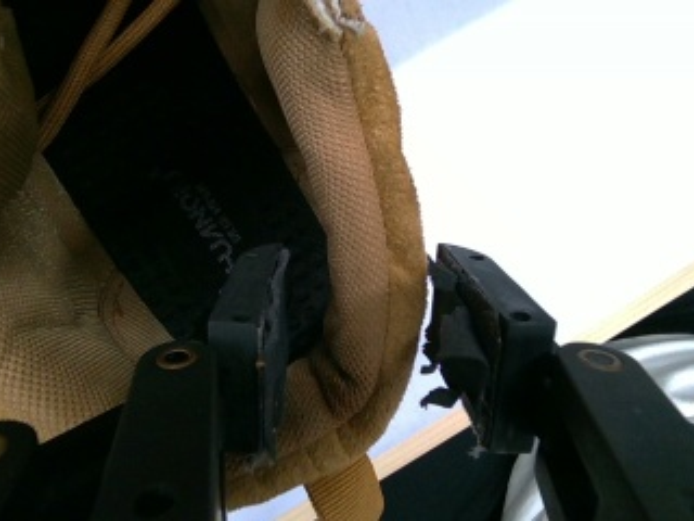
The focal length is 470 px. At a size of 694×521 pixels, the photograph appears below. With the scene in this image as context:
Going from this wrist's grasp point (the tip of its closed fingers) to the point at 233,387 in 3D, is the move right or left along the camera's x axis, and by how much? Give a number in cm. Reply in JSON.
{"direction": "left", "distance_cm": 2.1}

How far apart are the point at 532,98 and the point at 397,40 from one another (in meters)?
0.072

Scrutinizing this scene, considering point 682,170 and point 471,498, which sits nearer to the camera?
point 682,170

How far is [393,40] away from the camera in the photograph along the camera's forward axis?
0.217 m

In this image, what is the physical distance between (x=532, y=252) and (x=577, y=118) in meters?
0.070

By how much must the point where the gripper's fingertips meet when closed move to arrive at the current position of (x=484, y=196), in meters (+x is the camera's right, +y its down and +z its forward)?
(0.064, -0.039, 0.121)

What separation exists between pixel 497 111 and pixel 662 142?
91 mm

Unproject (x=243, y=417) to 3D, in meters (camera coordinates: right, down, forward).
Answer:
(-0.016, 0.025, 0.073)

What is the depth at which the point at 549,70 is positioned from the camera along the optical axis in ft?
0.760

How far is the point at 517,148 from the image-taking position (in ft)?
0.770

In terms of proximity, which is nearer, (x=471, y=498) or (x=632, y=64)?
(x=632, y=64)

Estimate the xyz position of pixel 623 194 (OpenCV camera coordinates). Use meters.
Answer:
(0.141, -0.034, 0.248)

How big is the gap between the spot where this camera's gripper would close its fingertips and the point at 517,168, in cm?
15.5

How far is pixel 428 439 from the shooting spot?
258 millimetres

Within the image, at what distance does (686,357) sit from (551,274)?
166mm

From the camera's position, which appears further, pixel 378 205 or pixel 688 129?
pixel 688 129

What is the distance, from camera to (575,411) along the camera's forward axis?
0.214ft

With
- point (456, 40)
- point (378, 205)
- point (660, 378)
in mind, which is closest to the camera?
point (378, 205)

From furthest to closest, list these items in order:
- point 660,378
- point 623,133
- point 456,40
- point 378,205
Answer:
point 660,378 → point 623,133 → point 456,40 → point 378,205

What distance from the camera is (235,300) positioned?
0.081 meters

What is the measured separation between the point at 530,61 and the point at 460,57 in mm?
35

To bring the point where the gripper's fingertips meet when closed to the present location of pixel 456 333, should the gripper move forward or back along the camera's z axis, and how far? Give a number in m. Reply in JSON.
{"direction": "back", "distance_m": 0.026}

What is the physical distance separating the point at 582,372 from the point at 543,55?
20.6cm

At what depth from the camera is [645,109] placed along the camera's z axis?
0.244 meters

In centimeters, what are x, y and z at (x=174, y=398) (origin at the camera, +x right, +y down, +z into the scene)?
(-2.3, 1.8, 6.1)

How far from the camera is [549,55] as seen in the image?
0.757 ft

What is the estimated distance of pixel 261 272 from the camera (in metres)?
0.092
